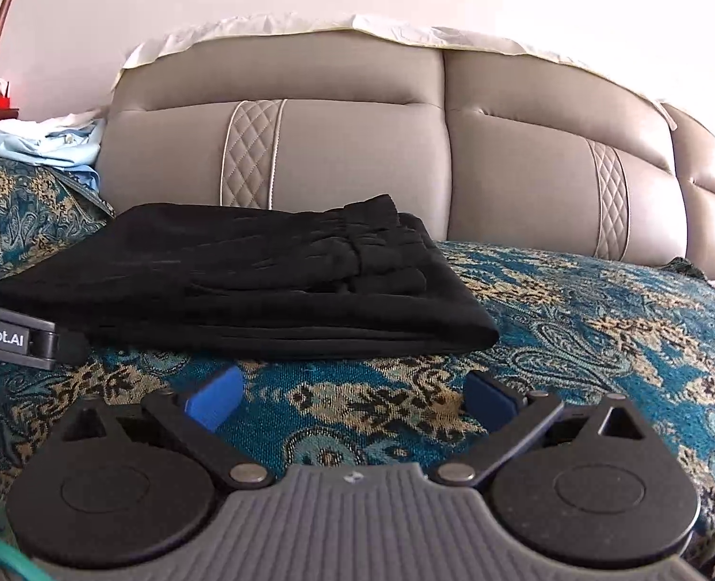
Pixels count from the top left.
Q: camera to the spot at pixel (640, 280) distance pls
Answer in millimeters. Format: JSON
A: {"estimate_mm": 334}
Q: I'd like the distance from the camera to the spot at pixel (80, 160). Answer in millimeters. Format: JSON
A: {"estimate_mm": 499}
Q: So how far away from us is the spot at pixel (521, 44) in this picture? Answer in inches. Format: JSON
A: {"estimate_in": 22.0}
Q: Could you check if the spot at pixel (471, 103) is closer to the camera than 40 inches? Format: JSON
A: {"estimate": true}
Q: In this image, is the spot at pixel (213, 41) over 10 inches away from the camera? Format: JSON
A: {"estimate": true}
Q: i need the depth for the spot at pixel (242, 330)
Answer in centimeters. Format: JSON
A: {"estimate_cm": 18.2}
